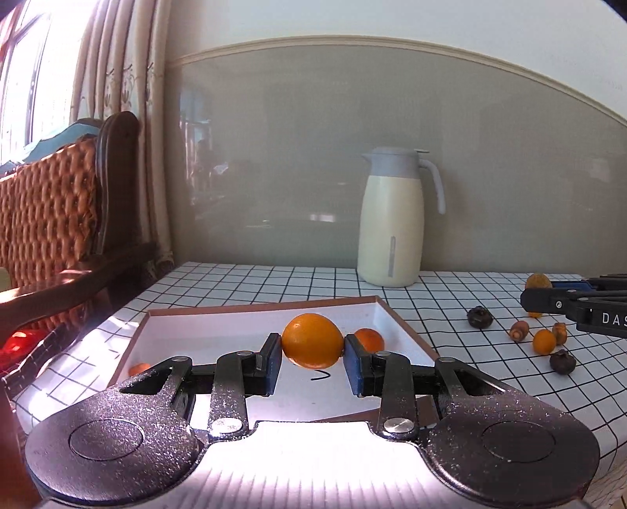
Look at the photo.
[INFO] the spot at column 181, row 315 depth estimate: 0.364 metres
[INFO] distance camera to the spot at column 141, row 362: 0.293 metres
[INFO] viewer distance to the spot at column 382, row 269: 0.554 metres
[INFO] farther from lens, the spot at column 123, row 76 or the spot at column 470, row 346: the spot at column 123, row 76
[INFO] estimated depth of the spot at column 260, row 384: 0.098 metres
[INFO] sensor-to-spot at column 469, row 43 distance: 0.498 metres
